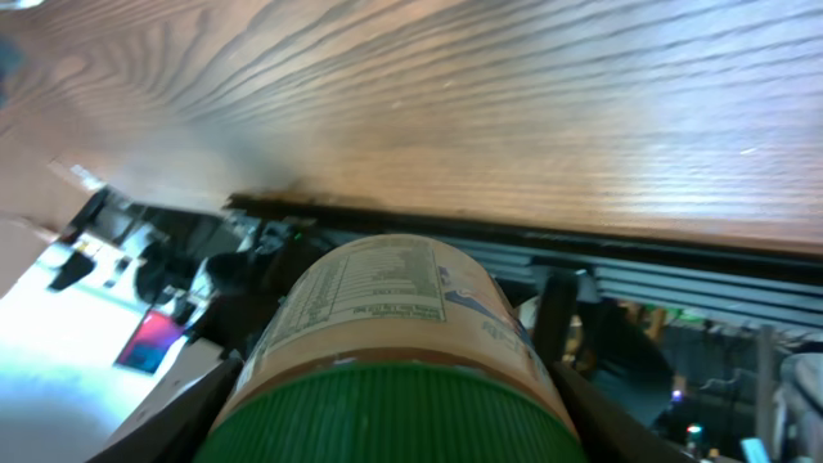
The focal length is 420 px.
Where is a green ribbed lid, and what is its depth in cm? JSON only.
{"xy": [378, 412], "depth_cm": 5.9}
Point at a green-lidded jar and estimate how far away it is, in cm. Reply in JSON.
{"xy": [395, 374], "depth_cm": 6.4}
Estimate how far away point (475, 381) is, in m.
0.066
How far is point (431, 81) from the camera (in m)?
0.212
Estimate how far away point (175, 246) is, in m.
3.659
